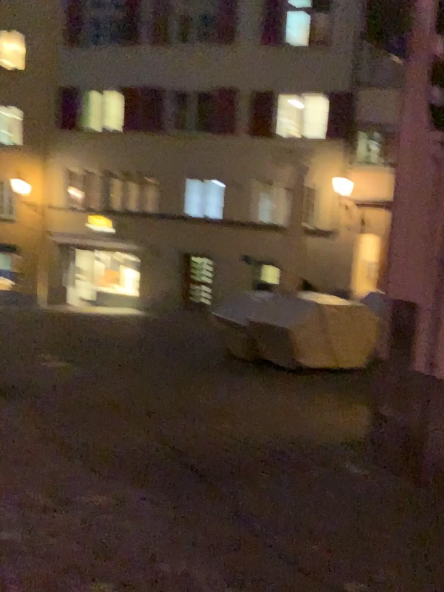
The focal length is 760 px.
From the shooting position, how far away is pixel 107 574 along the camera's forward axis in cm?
304

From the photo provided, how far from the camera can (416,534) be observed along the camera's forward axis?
3.54 m

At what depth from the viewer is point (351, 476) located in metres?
4.46

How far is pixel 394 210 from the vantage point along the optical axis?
4.40 metres

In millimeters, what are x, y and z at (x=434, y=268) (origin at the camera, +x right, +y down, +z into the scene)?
(1224, -161, 4353)

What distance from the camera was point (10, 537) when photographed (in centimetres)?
338

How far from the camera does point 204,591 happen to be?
9.44 ft

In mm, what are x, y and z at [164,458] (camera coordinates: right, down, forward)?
(-356, 1011, 4710)

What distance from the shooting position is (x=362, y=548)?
3384mm

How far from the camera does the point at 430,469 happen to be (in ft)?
13.7

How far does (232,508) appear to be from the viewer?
393 centimetres
